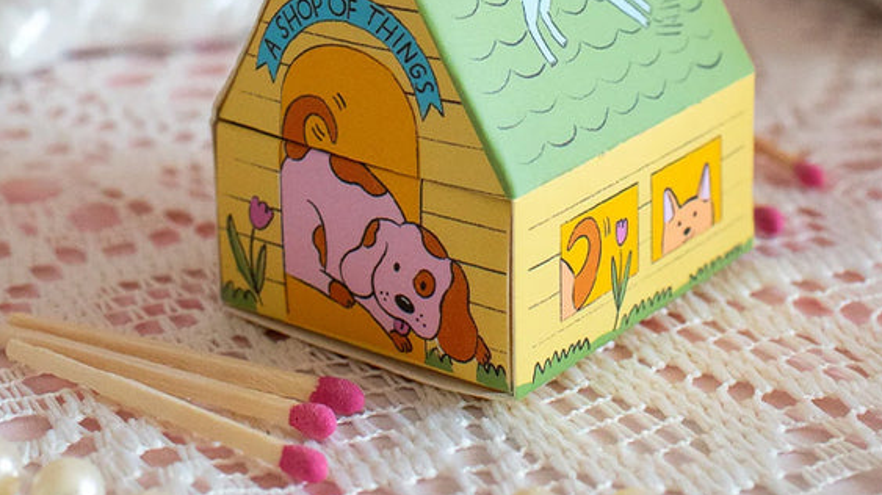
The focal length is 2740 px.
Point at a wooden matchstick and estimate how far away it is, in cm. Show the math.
Position in the image: (202, 361)
Endpoints: (5, 318), (365, 400)
Size in pixels = sqrt((365 - 5)^2 + (400 - 318)^2) = 369 px
Physical size ≈ 4.5 cm
Depth = focal length * physical size / size in pixels = 2740 * 4.5 / 369 = 33.4 cm
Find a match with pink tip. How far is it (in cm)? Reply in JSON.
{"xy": [191, 392], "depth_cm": 33.4}
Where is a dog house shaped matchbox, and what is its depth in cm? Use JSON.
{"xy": [483, 93], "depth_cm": 32.8}
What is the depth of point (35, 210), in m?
0.388
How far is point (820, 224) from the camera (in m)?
0.383
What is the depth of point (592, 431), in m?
0.330
